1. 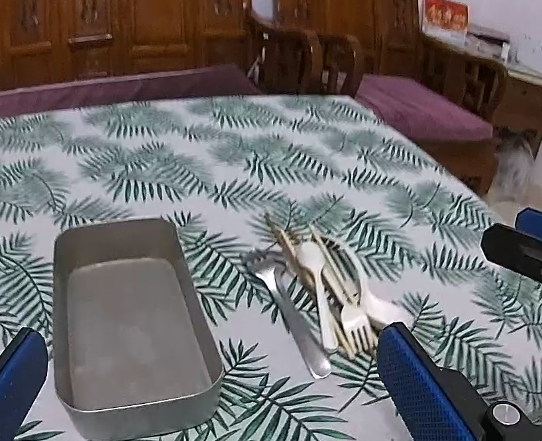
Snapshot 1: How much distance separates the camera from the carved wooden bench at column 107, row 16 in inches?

48.1 inches

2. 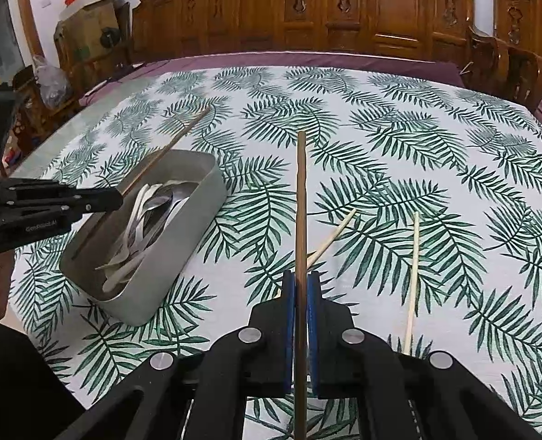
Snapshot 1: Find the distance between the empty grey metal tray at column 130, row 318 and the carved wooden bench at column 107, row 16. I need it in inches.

49.6 inches

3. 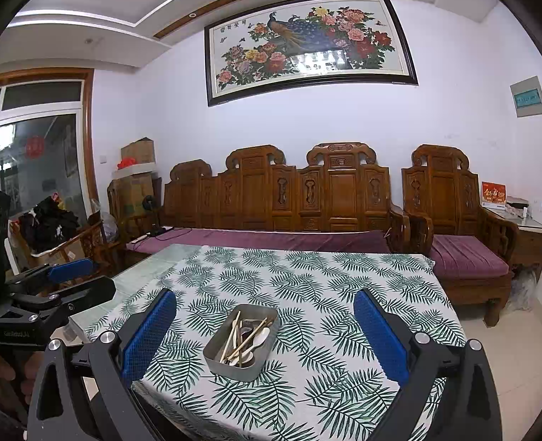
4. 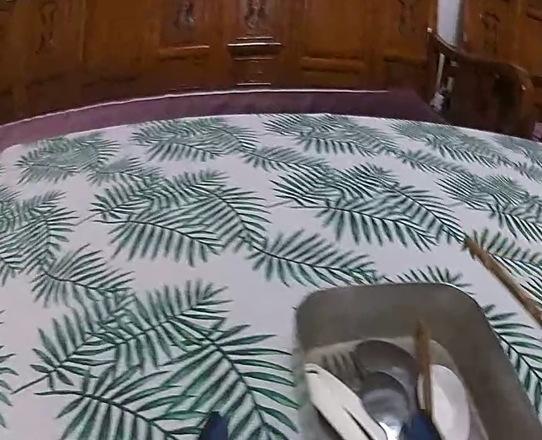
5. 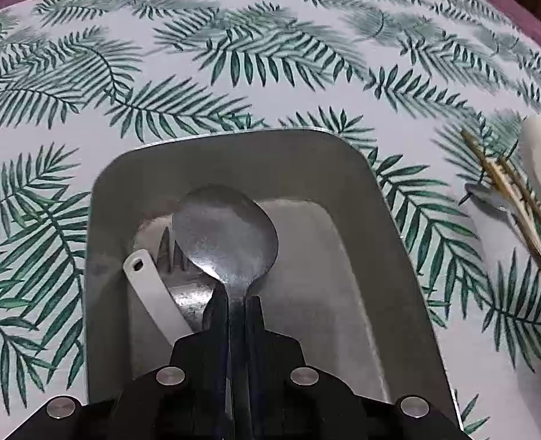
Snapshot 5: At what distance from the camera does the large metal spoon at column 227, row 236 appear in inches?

5.5 inches

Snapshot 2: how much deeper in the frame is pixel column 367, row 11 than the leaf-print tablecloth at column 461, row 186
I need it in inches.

25.7 inches

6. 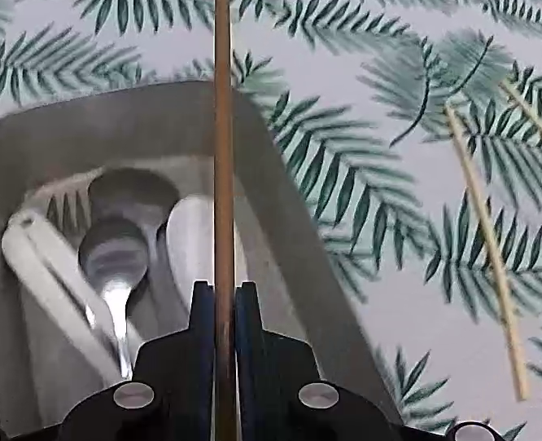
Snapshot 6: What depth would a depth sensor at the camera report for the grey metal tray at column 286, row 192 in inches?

7.9 inches

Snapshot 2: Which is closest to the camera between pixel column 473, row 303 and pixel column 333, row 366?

pixel column 333, row 366

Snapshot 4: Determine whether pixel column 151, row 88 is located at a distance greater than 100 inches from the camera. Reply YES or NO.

NO

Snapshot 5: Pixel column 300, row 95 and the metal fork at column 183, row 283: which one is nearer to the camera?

the metal fork at column 183, row 283

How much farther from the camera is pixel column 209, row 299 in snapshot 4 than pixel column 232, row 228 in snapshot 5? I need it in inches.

6.6 inches

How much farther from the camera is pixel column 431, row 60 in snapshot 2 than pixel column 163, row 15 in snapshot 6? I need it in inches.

24.2 inches

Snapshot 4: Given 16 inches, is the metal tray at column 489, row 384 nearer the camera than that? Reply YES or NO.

YES

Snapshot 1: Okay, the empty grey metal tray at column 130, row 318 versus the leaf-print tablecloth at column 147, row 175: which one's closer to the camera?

the empty grey metal tray

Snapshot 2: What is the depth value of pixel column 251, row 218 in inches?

12.6 inches

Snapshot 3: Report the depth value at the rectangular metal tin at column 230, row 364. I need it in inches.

14.7 inches

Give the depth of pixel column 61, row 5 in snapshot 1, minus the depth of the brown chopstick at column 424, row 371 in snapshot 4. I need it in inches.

35.9 inches

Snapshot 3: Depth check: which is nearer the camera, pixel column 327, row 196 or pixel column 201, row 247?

pixel column 201, row 247

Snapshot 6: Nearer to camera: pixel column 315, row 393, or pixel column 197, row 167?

pixel column 315, row 393

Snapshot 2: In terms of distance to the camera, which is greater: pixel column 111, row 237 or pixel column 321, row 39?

pixel column 321, row 39

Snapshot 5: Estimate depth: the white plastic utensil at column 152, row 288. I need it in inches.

5.9 inches

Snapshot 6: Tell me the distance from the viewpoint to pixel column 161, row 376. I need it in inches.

3.5 inches

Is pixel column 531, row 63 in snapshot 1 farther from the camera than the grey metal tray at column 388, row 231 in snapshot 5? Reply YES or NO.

YES

